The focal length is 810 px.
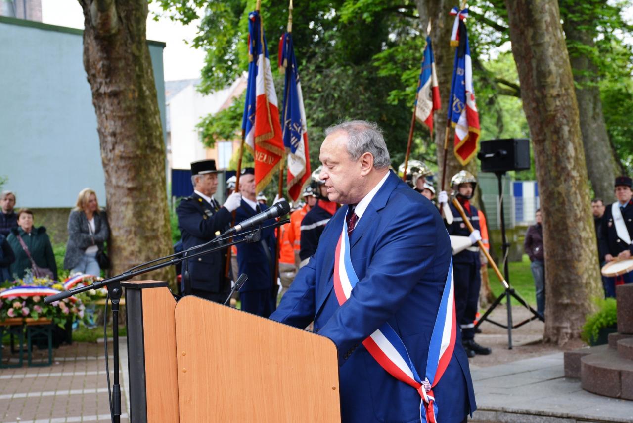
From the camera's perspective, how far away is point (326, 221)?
9.19 m

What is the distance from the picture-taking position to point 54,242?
2102 centimetres

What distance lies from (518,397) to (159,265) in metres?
4.69

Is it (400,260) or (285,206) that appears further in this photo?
(285,206)

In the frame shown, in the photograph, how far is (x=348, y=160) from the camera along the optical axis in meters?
3.40

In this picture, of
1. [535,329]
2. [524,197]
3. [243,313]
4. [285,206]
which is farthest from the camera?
[524,197]

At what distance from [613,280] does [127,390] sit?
29.0 ft

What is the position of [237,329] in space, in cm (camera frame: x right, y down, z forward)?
(-29, 43, 297)

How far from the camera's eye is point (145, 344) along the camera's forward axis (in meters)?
3.04

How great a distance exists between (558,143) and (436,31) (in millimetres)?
5931

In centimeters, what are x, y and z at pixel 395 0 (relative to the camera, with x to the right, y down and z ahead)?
(233, -622, 2405)

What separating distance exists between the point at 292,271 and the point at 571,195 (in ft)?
13.6

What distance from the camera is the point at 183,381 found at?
300cm

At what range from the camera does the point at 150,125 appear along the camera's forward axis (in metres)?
12.0

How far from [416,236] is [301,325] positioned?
30.7 inches

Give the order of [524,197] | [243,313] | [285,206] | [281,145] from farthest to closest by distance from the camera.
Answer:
1. [524,197]
2. [281,145]
3. [285,206]
4. [243,313]

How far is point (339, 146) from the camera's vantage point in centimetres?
340

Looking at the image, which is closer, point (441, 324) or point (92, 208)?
point (441, 324)

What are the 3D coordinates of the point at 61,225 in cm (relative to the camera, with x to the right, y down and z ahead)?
(-666, 37, 2125)

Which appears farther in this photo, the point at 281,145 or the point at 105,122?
the point at 105,122

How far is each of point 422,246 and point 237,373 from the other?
887 mm

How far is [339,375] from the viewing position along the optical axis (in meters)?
3.30

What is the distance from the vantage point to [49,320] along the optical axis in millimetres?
9953
